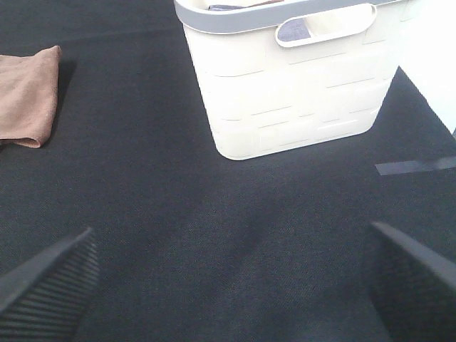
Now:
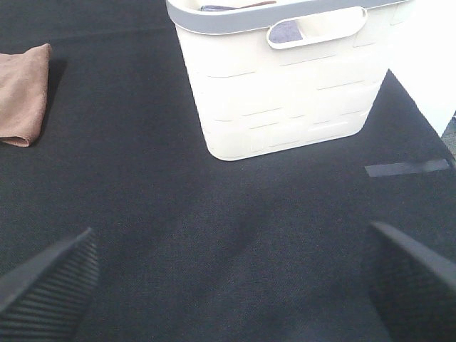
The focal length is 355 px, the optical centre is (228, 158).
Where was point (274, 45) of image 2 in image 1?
[283, 43]
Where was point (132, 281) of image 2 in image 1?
[142, 281]
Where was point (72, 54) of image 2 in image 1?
[81, 55]
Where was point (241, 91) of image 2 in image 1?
[250, 90]
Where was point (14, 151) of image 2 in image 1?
[26, 152]
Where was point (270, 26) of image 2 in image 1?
[278, 25]
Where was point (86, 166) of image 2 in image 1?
[96, 166]
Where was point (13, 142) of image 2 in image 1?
[24, 144]
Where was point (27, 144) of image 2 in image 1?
[38, 146]
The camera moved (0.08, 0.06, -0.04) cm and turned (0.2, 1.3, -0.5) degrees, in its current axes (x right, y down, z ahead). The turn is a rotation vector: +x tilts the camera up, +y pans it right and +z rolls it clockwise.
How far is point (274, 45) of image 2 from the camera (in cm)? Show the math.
Match in image 1: (283, 43)
Lens distortion: small
Corrected for the turn = (283, 43) rotated by (-0.2, -1.3, 0.5) degrees = (276, 45)
Disparity in x = 276 − 274 = 2 px, too small to triangulate
Depth by eye ≈ 32.1 cm
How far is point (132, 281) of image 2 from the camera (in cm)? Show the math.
Match in image 1: (142, 281)
Lens distortion: small
Corrected for the turn = (142, 281) rotated by (-0.2, -1.3, 0.5) degrees = (132, 282)
Disparity in y = 282 − 281 = 1 px, too small to triangulate
Depth by eye ≈ 36.9 cm
